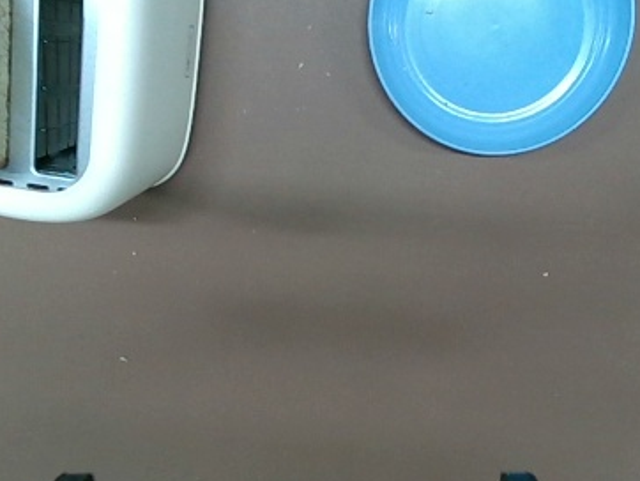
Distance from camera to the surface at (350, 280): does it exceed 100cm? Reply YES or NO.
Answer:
NO
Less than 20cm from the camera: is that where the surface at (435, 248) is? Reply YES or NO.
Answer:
NO
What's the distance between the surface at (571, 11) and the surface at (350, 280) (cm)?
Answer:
Around 27.8cm
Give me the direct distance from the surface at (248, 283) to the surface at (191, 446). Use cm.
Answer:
Around 17.2cm
